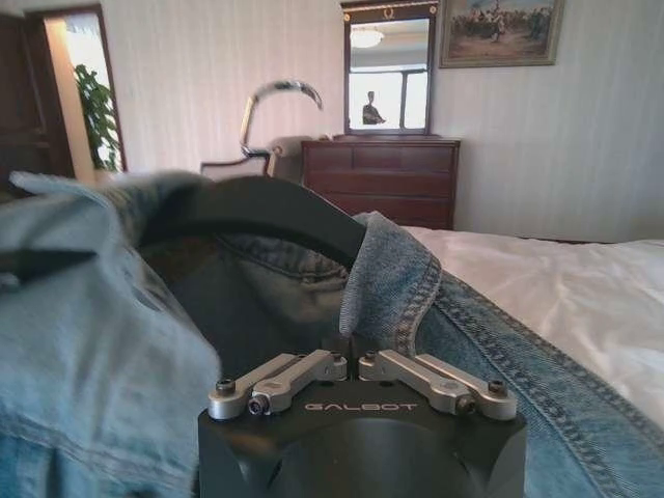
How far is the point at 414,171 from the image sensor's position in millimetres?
2937

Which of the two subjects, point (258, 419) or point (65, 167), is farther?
point (65, 167)

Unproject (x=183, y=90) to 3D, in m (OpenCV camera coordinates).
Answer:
(-1.348, -1.512, 3.771)

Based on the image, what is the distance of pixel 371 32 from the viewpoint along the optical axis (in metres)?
3.13

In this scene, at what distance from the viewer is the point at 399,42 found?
309.9 centimetres

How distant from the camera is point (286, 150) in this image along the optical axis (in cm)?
295.5

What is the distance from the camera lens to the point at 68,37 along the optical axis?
13.743 ft

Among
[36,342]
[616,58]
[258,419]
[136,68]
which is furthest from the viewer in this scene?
[136,68]

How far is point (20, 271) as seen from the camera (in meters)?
0.20

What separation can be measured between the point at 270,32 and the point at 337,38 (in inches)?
23.42

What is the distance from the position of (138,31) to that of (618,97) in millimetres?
4010

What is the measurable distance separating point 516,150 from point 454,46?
92.0 centimetres

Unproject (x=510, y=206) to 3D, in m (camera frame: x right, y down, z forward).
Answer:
(1.481, -0.366, 3.260)

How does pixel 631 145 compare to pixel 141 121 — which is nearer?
pixel 631 145

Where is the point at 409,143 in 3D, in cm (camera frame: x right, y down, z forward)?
(58.4, -77.4, 288.9)

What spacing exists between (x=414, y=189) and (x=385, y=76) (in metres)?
0.98

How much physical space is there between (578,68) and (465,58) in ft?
2.56

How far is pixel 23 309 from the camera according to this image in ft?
0.66

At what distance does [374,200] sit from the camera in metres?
3.09

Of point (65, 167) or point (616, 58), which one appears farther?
point (65, 167)

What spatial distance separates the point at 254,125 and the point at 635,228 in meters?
3.21

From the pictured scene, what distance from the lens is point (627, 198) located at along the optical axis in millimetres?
3001

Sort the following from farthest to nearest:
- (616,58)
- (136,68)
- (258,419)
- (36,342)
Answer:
(136,68)
(616,58)
(36,342)
(258,419)
